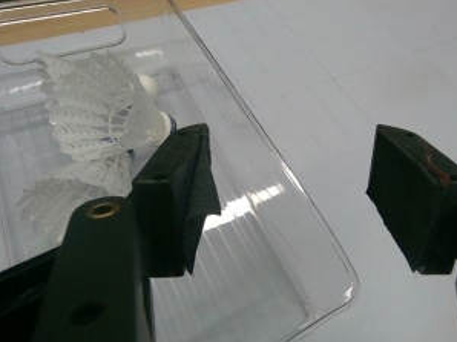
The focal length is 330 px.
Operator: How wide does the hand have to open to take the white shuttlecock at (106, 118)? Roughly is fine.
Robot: Approximately 6 cm
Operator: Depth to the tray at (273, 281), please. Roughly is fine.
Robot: Approximately 22 cm
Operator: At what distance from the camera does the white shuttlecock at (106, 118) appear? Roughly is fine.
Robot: Approximately 22 cm
